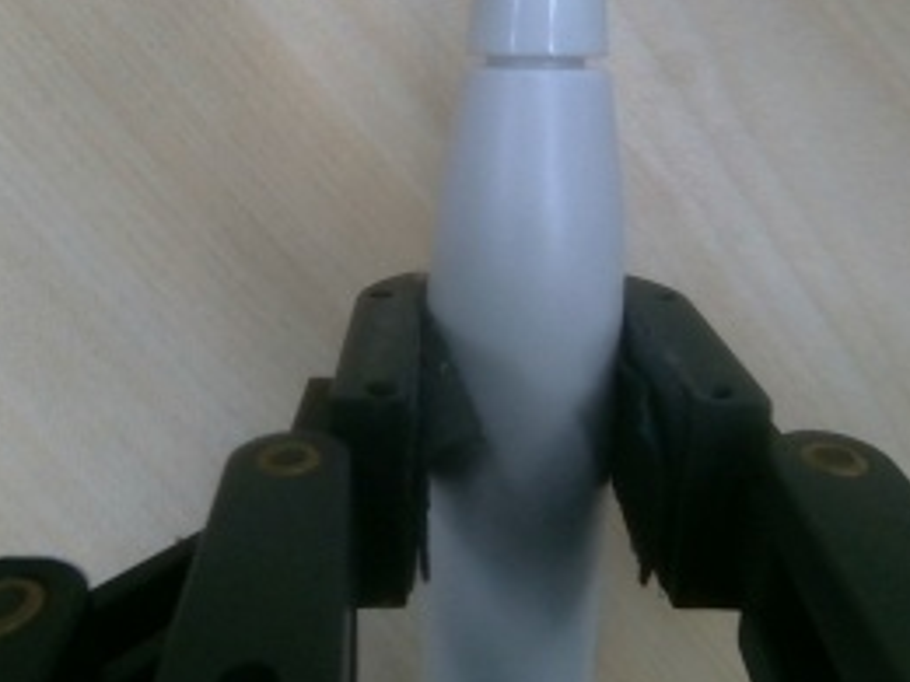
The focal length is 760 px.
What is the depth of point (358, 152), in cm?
12.7
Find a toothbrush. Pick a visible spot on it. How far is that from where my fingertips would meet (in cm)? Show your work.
Where the fingertips would meet: at (503, 327), depth: about 11.2 cm
Toothbrush: at (530, 236), depth: about 7.7 cm
Ahead = object depth - fingertip depth = 7.7 - 11.2 = -3.5 cm
Right of the fingertips: about 0.0 cm
Down from the fingertips: about -1.1 cm
Total distance = sqrt(ahead^2 + right^2 + down^2) = sqrt((-3.5)^2 + 0.0^2 + (-1.1)^2) = 3.7 cm
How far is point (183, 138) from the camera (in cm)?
12.6
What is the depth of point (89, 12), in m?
0.122
